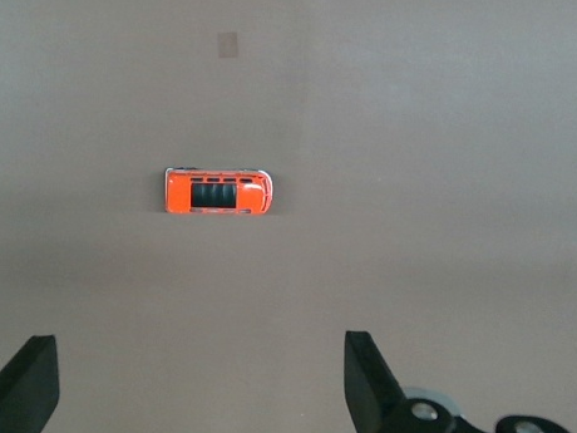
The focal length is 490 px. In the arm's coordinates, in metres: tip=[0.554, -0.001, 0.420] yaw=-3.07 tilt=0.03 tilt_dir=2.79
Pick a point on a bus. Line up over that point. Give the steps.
Bus: pixel (218, 191)
Spot straight below the gripper: (217, 181)
Offset right in the picture ≈ 0.001 m
Offset up in the picture ≈ -0.011 m
Picture right, in the arm's axes = (cos(yaw), sin(yaw)) = (cos(-3.07), sin(-3.07)) = (-0.997, -0.072)
Picture up, in the arm's axes = (-sin(yaw), cos(yaw)) = (0.072, -0.997)
Move = offset right × picture right + offset up × picture up = 0.001 × (-0.997, -0.072) + (-0.011) × (0.072, -0.997) = (-0.002, 0.011) m
New position = tip + move = (0.554, -0.001) + (-0.002, 0.011) = (0.552, 0.010) m
Length of the move = √((-0.002)² + 0.011²) = 0.011 m
Lined up already (within 0.02 m)? 0.011 < 0.02, so yes
